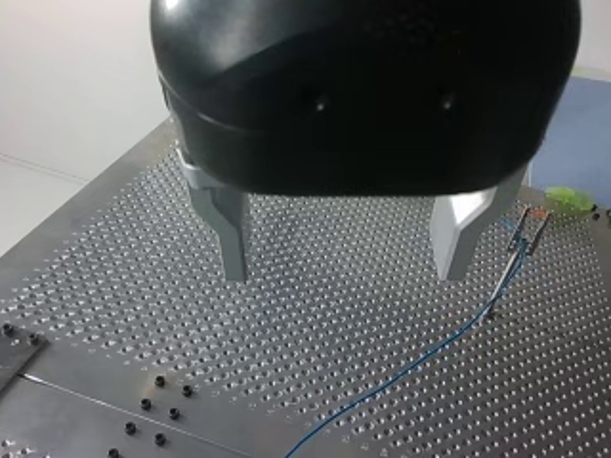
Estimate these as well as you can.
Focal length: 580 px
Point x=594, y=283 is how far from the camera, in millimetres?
873
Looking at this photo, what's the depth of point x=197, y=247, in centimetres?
77.6
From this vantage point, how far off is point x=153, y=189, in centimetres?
86.8
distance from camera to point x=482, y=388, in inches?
26.1
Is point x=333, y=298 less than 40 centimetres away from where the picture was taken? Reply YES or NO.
NO
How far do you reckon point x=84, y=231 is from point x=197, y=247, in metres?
0.147
